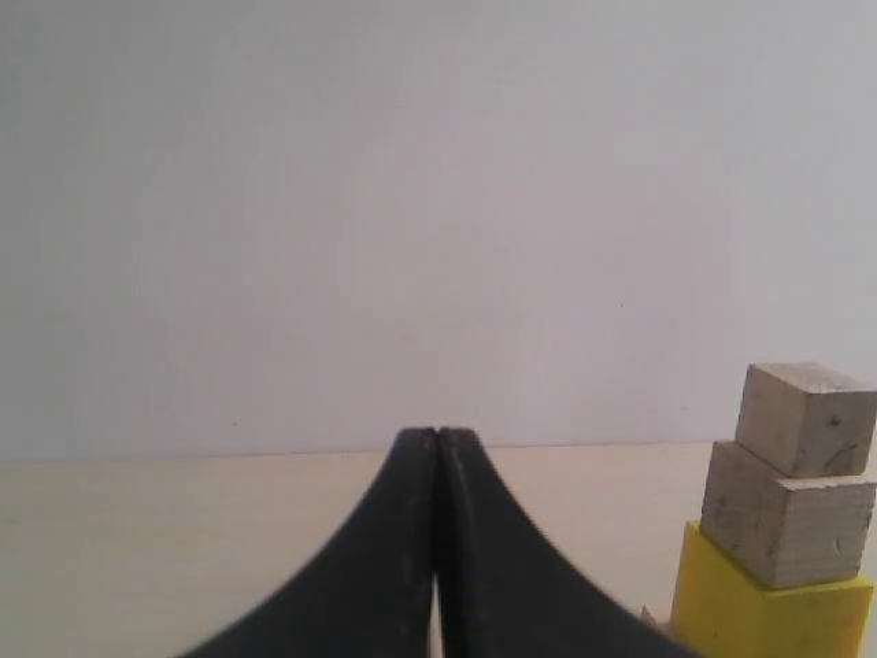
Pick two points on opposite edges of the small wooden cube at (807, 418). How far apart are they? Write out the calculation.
Actual size: about 5.5 cm
Edge pixels: (797, 476), (817, 364)
Apparent size = sqrt((817 - 797)^2 + (476 - 364)^2) = 114 px
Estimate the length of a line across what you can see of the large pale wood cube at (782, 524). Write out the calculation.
Actual size: about 5.1 cm
Edge pixels: (766, 586), (794, 479)
Apparent size = sqrt((794 - 766)^2 + (586 - 479)^2) = 111 px
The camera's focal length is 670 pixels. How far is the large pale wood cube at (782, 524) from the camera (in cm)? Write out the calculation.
Depth = focal length * actual size / apparent size = 670 * 5.1 / 111 = 30.8 cm
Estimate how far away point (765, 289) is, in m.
0.78
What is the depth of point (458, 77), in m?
0.65
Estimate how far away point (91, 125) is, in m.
0.60
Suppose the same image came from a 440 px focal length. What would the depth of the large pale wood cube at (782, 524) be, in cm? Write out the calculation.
Depth = focal length * actual size / apparent size = 440 * 5.1 / 111 = 20.2 cm
